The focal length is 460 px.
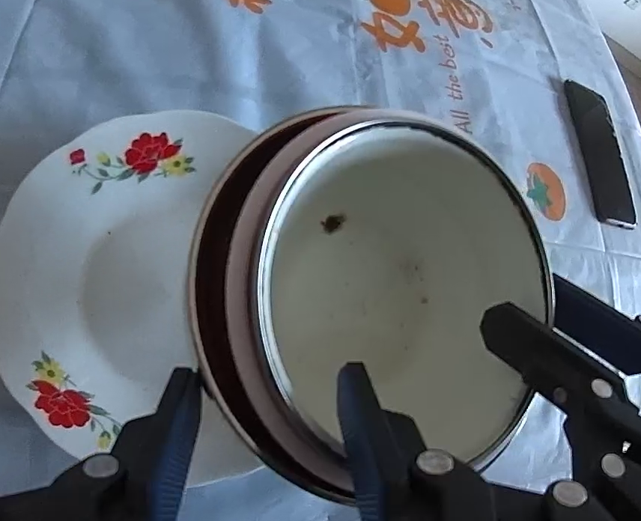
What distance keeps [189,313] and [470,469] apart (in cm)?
7.4

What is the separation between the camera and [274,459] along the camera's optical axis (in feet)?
0.355

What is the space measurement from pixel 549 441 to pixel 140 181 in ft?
1.084

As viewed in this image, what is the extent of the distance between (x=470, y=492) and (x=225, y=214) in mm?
86

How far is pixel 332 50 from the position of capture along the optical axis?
0.315m

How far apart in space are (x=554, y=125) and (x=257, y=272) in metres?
0.400

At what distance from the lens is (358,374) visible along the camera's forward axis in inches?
4.45

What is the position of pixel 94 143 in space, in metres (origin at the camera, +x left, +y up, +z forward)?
(0.108, 0.057, 0.197)

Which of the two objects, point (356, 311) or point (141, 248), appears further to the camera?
point (141, 248)

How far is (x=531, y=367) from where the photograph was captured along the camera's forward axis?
12.7cm

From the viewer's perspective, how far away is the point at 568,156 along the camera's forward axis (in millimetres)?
389

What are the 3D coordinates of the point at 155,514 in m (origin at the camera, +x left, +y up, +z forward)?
(0.028, -0.045, 0.068)

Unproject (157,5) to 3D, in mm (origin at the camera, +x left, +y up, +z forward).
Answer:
(112, 183, 275)

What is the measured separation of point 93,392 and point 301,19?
29.2cm

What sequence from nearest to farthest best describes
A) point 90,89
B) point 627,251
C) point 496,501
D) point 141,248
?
1. point 496,501
2. point 141,248
3. point 90,89
4. point 627,251

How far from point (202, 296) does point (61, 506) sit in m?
0.060

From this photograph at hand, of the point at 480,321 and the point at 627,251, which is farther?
the point at 627,251

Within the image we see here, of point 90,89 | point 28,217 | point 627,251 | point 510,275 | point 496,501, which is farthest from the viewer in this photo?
point 627,251

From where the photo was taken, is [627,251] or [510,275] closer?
[510,275]

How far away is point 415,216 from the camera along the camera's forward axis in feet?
0.558

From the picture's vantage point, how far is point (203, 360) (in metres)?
0.106

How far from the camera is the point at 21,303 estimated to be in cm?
16.8

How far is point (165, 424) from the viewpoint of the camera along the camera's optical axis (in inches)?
3.55
